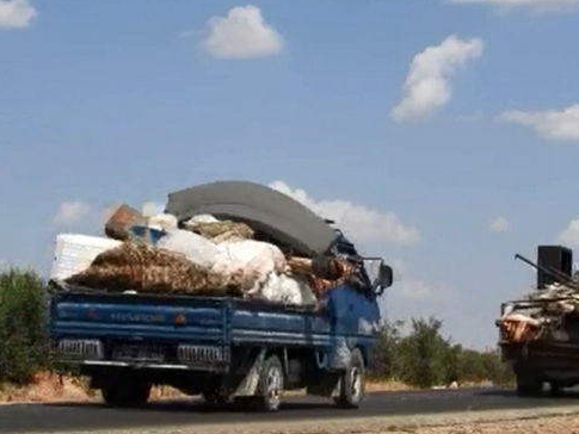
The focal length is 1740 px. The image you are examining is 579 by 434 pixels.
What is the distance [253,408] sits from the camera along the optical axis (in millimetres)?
26418

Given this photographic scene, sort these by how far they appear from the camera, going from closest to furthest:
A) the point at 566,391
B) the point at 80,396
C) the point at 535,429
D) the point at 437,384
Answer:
the point at 535,429 → the point at 80,396 → the point at 566,391 → the point at 437,384

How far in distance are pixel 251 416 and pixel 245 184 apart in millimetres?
4790

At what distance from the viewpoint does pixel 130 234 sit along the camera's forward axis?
25.6 metres

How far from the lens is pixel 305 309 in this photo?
88.6 feet

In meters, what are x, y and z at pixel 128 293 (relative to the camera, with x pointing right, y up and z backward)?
(-2.28, -1.09, -24.68)

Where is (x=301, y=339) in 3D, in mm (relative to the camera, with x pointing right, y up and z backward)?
(185, -1891, -26906)

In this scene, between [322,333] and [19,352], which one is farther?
[19,352]

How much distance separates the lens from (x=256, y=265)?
83.7 ft

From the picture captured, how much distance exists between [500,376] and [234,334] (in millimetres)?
44958

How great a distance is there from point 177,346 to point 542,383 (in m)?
19.1

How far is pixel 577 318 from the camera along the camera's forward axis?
132 feet

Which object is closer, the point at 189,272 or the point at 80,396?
the point at 189,272

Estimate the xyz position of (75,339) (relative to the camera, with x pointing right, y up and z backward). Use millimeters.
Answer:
(-3037, -1739, -24756)

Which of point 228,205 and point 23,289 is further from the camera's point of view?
point 23,289

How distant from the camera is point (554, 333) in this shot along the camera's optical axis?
1583 inches

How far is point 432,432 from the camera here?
2164cm

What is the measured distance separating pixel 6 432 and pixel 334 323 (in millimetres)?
10881

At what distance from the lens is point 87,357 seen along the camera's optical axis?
24.7m

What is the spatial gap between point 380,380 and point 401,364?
287 cm

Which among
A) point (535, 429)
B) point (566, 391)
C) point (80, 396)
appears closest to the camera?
point (535, 429)

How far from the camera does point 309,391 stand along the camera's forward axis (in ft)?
96.3

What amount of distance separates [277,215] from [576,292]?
1497 centimetres
